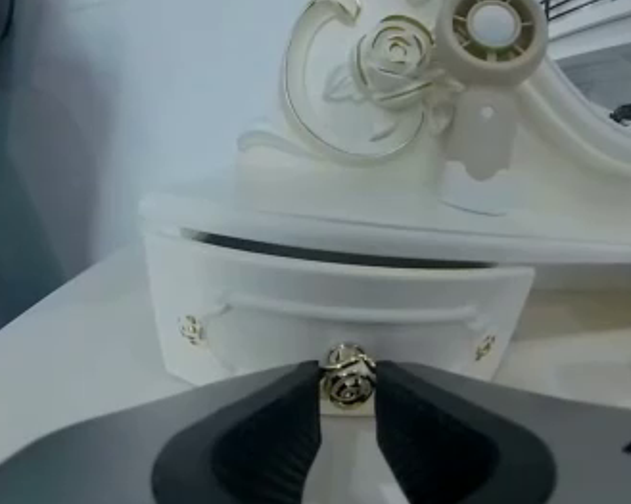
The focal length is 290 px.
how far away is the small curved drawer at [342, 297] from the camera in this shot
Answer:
11.6 cm.
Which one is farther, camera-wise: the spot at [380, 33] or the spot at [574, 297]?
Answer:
The spot at [574, 297].
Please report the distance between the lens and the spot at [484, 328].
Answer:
12.3 cm.
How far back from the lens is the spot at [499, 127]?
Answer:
14.4 cm.
